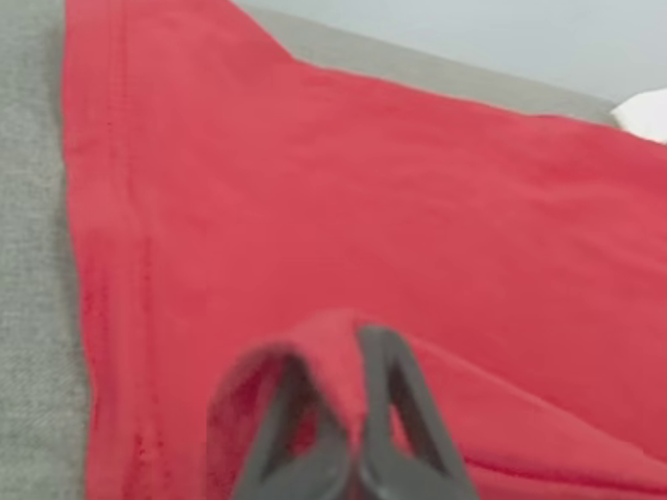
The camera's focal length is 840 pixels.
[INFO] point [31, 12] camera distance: 27.9 cm.
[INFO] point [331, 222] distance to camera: 24.3 cm.
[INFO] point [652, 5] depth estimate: 65.2 cm.
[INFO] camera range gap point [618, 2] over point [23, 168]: 43.6 cm.
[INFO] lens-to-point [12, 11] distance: 27.5 cm.
